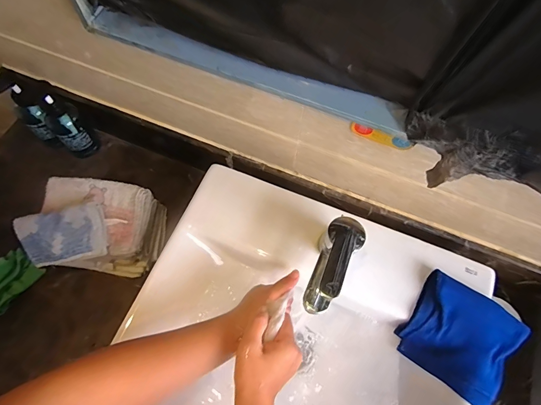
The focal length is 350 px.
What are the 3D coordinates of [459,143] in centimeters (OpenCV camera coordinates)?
(18.9, -6.0, 35.6)

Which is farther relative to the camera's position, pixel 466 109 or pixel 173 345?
pixel 173 345

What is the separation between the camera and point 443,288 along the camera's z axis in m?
0.48

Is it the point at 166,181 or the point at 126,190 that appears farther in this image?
the point at 166,181

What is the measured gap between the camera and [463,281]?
50.7 centimetres

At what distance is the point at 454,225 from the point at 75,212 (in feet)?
1.95

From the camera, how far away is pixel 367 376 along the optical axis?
0.51 m

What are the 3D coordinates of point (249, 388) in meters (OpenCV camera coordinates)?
(-0.022, 0.201, 0.379)

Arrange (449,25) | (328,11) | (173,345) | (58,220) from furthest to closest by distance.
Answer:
(58,220) > (173,345) > (328,11) > (449,25)

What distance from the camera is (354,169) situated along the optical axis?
1.765 ft

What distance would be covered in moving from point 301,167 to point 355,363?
0.31m

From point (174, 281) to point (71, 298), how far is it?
0.24 meters

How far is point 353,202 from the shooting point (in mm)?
592

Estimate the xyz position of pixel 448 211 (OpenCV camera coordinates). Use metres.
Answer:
(0.266, 0.014, 0.529)

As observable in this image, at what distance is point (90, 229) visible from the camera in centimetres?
54.8

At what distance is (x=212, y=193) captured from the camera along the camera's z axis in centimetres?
54.5

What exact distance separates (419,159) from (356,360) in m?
0.30

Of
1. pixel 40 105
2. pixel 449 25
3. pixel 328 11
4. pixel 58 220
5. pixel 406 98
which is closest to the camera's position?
pixel 449 25

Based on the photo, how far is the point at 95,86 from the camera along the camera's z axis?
2.200ft

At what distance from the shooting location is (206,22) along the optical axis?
1.263 feet

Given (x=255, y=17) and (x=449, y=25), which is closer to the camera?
(x=449, y=25)

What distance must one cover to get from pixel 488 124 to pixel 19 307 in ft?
2.43

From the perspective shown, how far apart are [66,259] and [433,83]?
553mm
